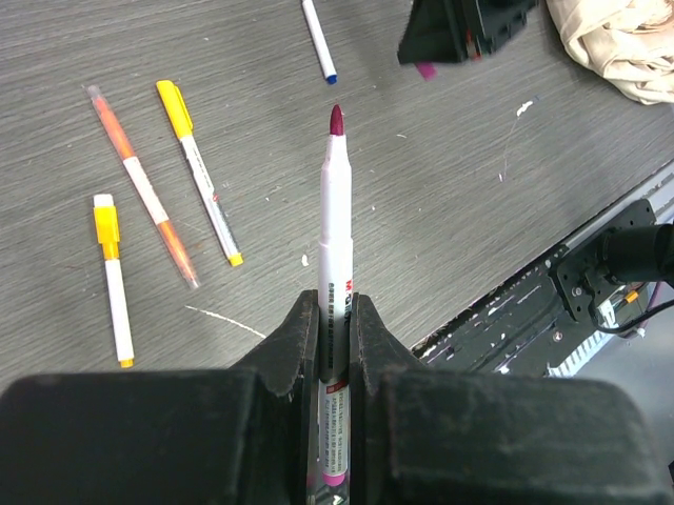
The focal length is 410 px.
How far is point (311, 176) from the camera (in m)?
0.343
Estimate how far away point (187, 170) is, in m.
0.302
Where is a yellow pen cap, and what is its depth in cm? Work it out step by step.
Pixel: (103, 205)
Opposite edges: (102, 195), (111, 258)
Span in pixels = √((111 − 102)² + (258 − 195)²) = 64 px
Physical span ≈ 4.2 cm
Distance = focal length × physical span ÷ span in pixels = 410 × 4.2 ÷ 64 = 26.9 cm
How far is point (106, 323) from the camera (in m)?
0.274
